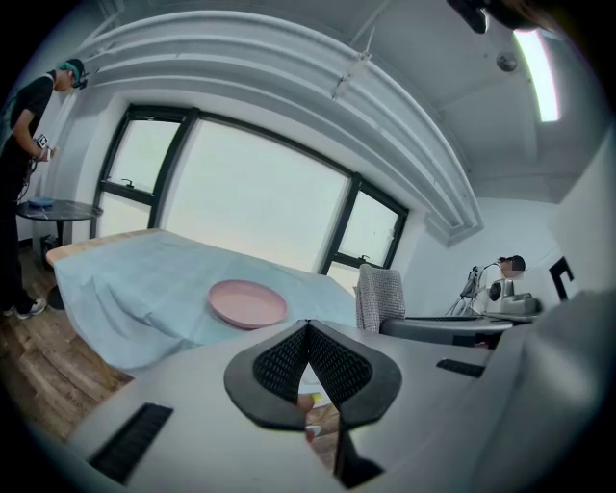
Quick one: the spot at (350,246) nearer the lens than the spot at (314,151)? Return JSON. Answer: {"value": false}
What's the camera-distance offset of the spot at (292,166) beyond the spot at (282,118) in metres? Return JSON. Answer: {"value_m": 0.4}
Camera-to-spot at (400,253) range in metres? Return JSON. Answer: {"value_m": 1.6}
